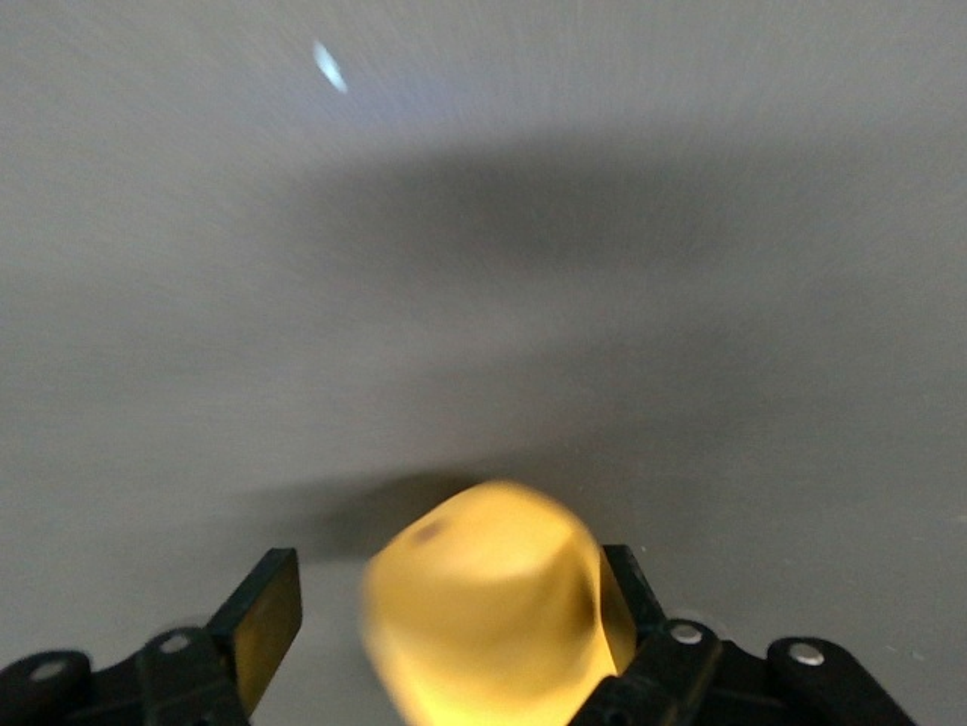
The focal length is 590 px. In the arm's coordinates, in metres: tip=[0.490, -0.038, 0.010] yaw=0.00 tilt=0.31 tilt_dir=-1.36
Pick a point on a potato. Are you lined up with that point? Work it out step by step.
Potato: pixel (484, 607)
Where the gripper would land: (451, 591)
Gap right in the image: about 0.008 m
Gap up in the image: about 0.011 m (measured in the arm's xy plane; from this camera angle, the point appears below the landing spot)
Image right, in the arm's axes = (cos(yaw), sin(yaw)) = (cos(0.00), sin(0.00)) = (1.000, 0.000)
Image up, in the arm's axes = (-sin(yaw), cos(yaw)) = (0.000, 1.000)
Move = gap right * image right + gap up * image up = 0.008 * (1.000, 0.000) + 0.011 * (0.000, 1.000) = (0.008, 0.011) m
Target = tip + move = (0.490, -0.038) + (0.008, 0.011) = (0.498, -0.027) m
Length of the move = sqrt(0.008^2 + 0.011^2) = 0.014 m
Lined up (within 0.02 m)? 0.014 < 0.02, so yes
